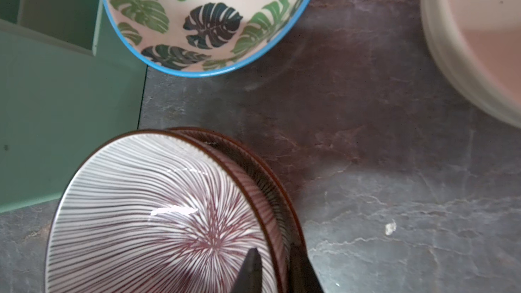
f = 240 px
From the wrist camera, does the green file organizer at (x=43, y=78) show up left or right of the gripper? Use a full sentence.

To bring the tool in line with the green file organizer at (x=43, y=78), nudge it left.

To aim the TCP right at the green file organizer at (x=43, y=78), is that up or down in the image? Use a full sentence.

Aiming the end effector at the green file organizer at (x=43, y=78) requires, in the camera image, a move up.

